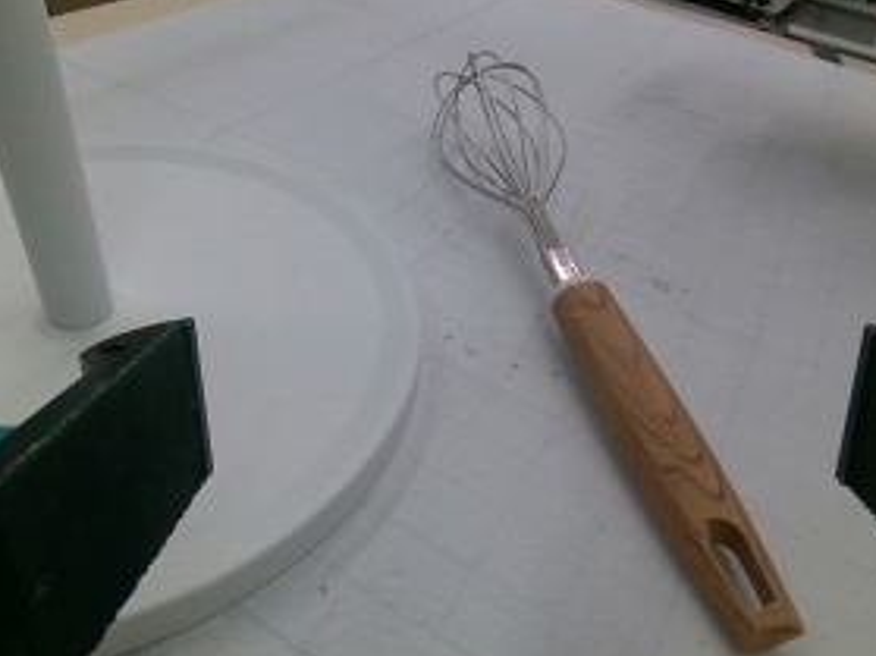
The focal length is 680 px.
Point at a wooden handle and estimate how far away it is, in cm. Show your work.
Position in the image: (664, 453)
Edge pixels: (564, 286), (778, 641)
Size in the image = sqrt((778 - 564)^2 + (641 - 286)^2) = 415 px
True size ≈ 11.9 cm
Distance = focal length * true size / size in the image = 680 * 11.9 / 415 = 19.5 cm
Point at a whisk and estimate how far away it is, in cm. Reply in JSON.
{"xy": [497, 139], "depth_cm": 35.6}
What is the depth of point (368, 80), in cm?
39.1
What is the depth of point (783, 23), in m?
2.85
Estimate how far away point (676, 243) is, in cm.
30.2
